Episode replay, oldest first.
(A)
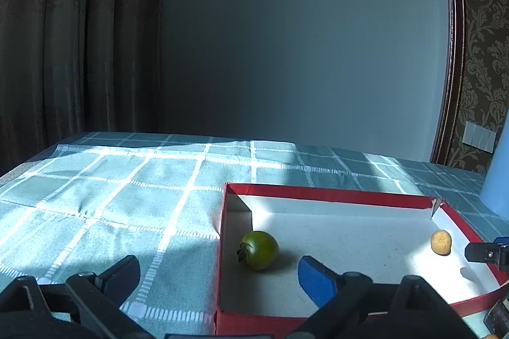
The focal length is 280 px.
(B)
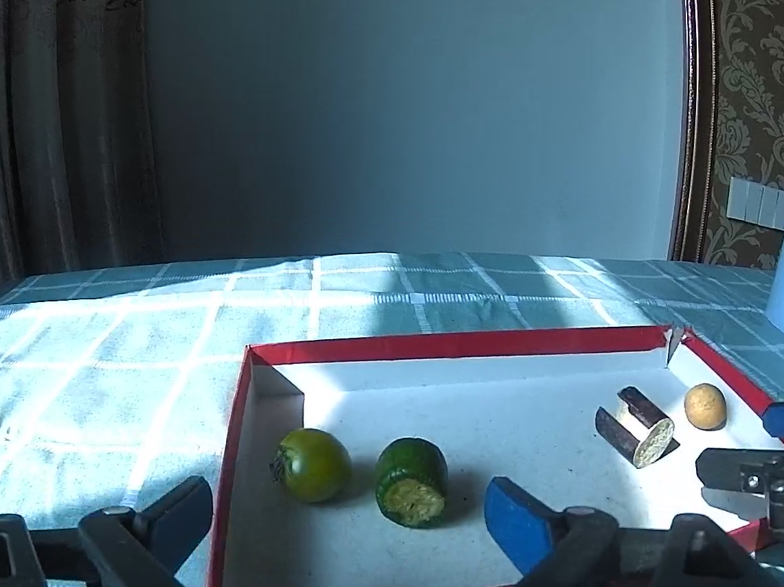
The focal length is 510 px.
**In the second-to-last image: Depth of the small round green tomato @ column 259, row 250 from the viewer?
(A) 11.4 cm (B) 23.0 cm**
B

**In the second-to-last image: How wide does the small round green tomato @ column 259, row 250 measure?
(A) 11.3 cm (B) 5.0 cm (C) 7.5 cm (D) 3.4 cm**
D

